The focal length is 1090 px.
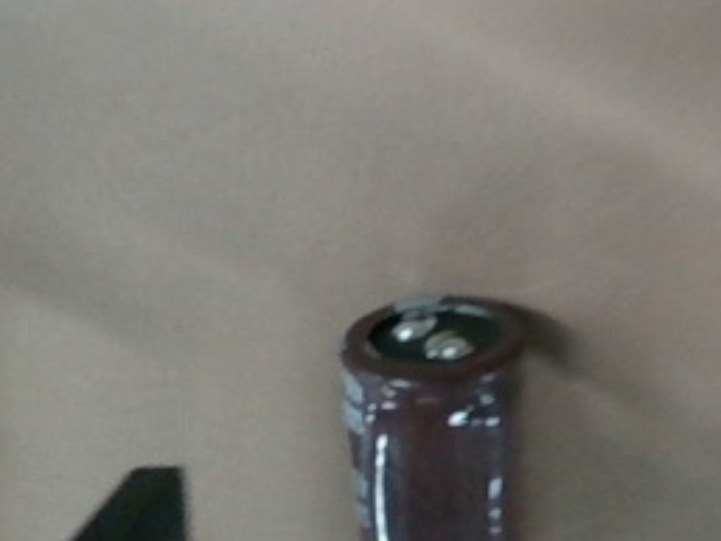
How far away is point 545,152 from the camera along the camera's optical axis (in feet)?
0.564

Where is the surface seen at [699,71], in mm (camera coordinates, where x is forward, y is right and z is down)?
(158, 51, -30)

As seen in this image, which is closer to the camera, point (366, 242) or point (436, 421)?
point (436, 421)

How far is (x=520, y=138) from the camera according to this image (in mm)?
172

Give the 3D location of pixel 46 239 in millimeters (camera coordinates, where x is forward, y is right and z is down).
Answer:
(211, -56, -6)

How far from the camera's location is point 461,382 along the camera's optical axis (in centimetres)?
16.7

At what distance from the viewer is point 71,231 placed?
209 millimetres

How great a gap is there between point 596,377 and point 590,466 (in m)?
0.018

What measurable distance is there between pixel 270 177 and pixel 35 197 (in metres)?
0.047

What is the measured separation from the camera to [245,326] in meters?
0.204

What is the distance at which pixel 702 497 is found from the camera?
187 millimetres

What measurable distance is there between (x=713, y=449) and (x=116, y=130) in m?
0.117

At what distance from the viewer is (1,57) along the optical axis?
0.199 metres

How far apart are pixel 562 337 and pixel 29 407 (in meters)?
0.108

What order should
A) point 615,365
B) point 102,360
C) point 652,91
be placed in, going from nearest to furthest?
point 652,91, point 615,365, point 102,360

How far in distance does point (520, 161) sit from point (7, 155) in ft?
0.309

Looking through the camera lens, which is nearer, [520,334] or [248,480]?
[520,334]

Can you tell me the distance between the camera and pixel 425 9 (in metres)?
0.169

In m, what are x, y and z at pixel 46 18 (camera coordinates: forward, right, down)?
(0.193, -0.053, -0.044)

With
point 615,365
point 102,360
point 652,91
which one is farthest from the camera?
point 102,360

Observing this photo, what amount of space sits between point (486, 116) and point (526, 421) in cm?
5.5

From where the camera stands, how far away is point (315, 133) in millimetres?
184

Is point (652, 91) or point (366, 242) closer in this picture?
point (652, 91)
